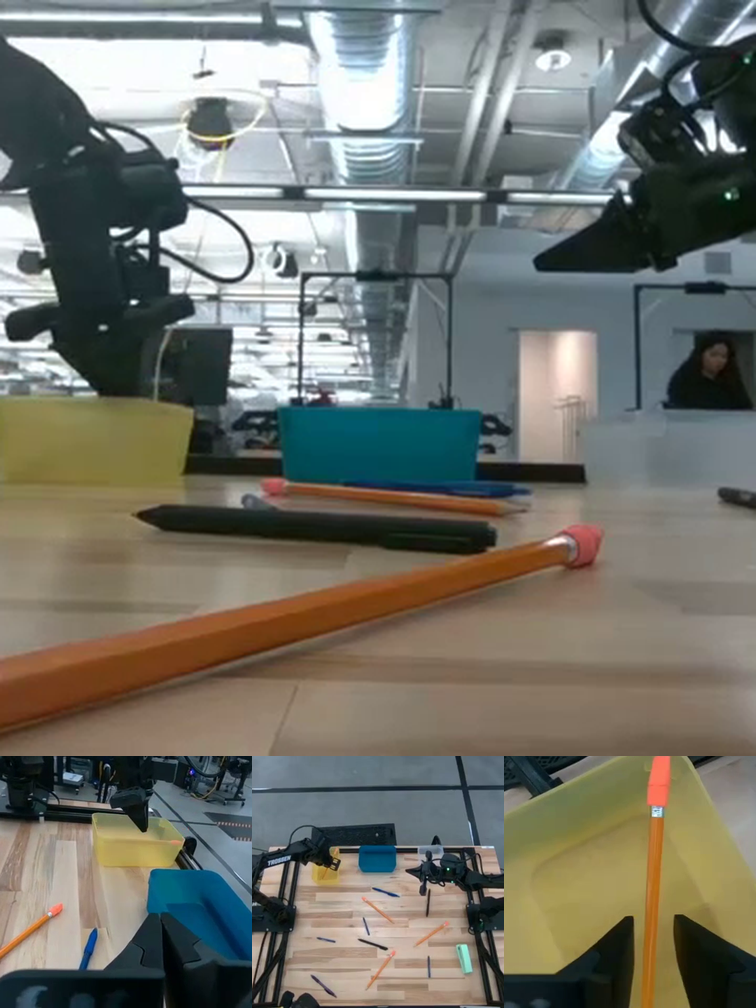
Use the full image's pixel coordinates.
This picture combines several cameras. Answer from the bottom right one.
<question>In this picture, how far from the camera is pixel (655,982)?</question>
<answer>167 mm</answer>
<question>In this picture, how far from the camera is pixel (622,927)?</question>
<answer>90 mm</answer>
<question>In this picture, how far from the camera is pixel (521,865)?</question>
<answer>164 mm</answer>
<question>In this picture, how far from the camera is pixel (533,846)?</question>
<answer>153 mm</answer>
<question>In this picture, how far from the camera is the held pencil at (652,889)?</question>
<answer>122 mm</answer>
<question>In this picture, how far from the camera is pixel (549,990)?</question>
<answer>35 mm</answer>
